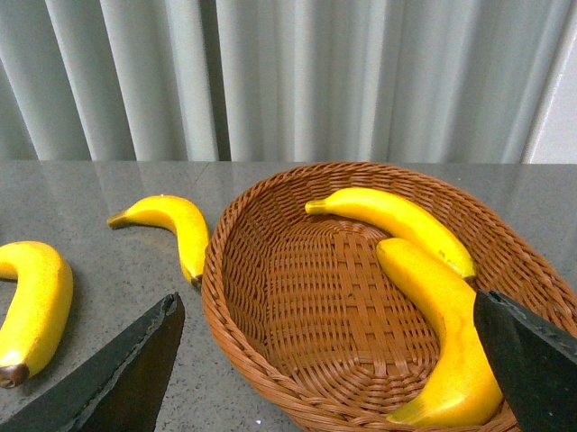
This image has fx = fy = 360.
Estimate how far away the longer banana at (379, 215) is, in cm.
38.4
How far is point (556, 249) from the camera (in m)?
0.40
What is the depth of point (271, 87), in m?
0.61
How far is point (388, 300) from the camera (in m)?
0.31
